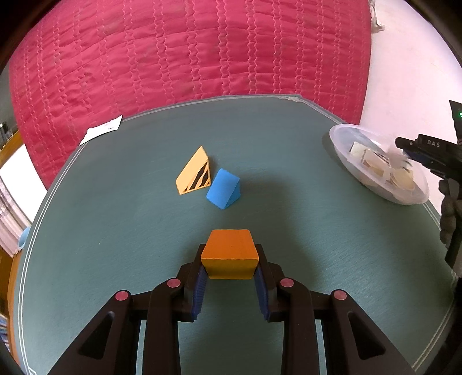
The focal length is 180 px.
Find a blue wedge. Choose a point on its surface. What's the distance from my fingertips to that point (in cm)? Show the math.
Where the fingertips would meet: pixel (232, 248), depth ≈ 13.1 cm
Blue wedge: pixel (223, 189), depth ≈ 18.9 cm
Ahead = object depth - fingertip depth = 18.9 - 13.1 = 5.8 cm
Right of the fingertips ≈ -0.9 cm
Down from the fingertips ≈ -4.9 cm
Straight-line distance = sqrt(ahead^2 + right^2 + down^2) = sqrt(5.8^2 + (-0.9)^2 + (-4.9)^2) = 7.6 cm
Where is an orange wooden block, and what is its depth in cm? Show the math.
Location: (229, 249)
Edge pixels: (200, 254), (258, 254)
Apparent size = 258 - 200 = 58 px
True size ≈ 3.3 cm
Depth = focal length * true size / apparent size = 180 * 3.3 / 58 = 10.2 cm
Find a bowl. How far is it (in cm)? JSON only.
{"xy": [341, 133], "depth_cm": 27.6}
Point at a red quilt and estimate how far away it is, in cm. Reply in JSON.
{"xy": [188, 52], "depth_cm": 40.2}
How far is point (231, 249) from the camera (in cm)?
10.3
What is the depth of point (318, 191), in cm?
20.8
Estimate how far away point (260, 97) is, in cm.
50.6
